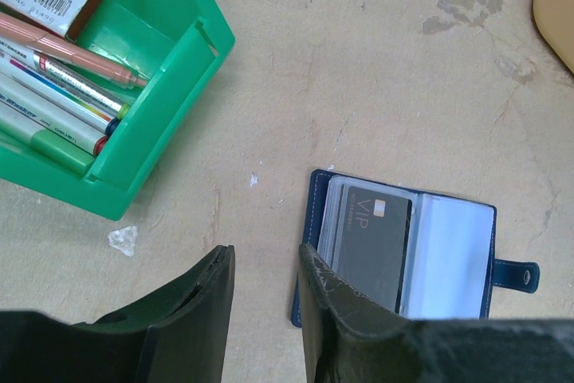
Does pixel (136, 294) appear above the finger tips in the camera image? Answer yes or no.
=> no
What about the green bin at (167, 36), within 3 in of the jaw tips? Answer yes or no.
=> no
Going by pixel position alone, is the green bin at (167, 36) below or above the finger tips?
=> above
